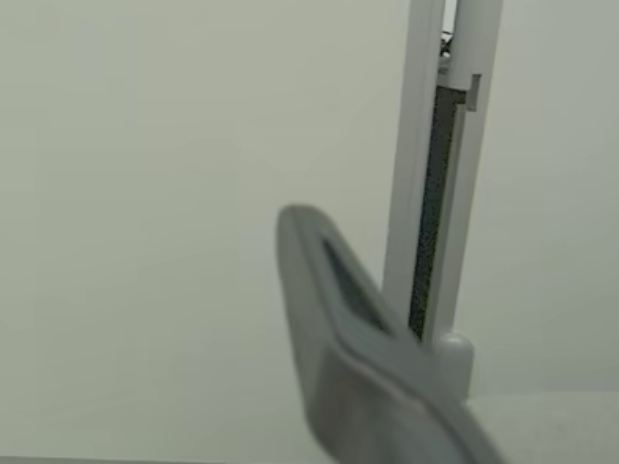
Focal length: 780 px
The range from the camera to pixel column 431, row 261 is 820 mm.
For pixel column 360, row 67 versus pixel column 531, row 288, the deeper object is pixel column 531, row 288.
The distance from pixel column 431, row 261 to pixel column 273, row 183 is 182 mm.
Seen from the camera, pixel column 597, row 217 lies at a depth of 815 mm.
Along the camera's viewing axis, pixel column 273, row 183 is 751 mm out.
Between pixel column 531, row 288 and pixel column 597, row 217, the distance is 91 mm.
